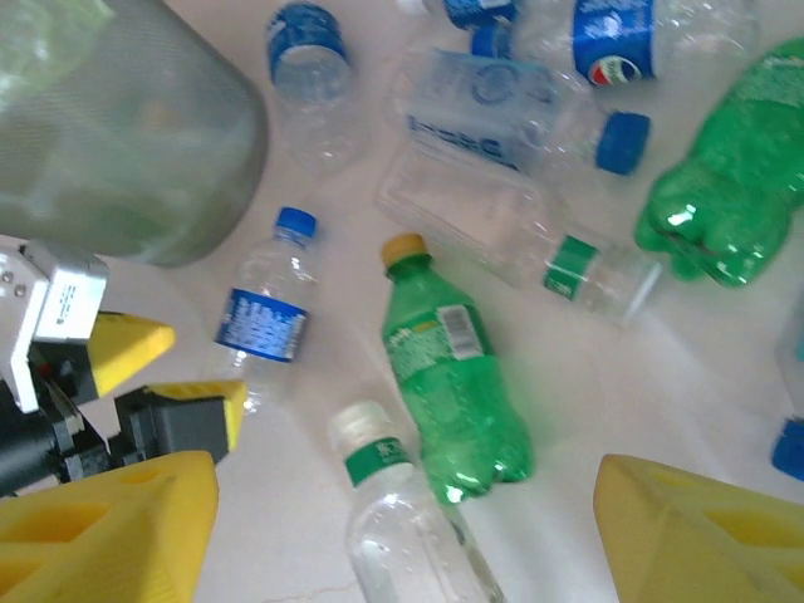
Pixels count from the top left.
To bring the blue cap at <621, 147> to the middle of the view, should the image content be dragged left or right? left
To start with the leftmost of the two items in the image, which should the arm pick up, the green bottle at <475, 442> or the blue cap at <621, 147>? the green bottle
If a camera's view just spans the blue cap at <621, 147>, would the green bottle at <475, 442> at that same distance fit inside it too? no
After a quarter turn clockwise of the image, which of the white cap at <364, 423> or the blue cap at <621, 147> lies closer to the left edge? the white cap
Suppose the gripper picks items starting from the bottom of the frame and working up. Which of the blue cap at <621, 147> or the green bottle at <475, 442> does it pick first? the green bottle
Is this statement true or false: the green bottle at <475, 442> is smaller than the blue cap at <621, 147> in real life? false
